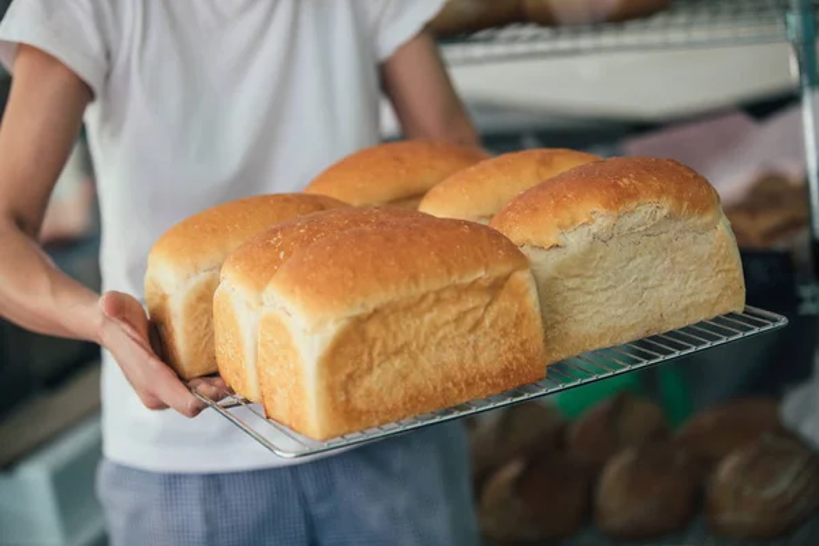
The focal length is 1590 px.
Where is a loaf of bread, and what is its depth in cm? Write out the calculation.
Location: (392, 322)
Opposite edges: (217, 320), (537, 300)
Apparent size = sqrt((537 - 217)**2 + (320 - 300)**2) = 321 px
Physical size ~ 19.7 cm
Distance from the camera = focal length * physical size / apparent size = 1590 * 19.7 / 321 = 97.6 cm
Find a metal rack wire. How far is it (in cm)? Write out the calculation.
Location: (538, 389)
Opposite edges: (255, 438), (784, 324)
Apparent size = sqrt((784 - 255)**2 + (438 - 324)**2) = 541 px
Physical size ~ 36.9 cm
Distance from the camera = focal length * physical size / apparent size = 1590 * 36.9 / 541 = 108.4 cm
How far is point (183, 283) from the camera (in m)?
1.087
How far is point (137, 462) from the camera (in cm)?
130.9
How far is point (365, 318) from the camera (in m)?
0.965
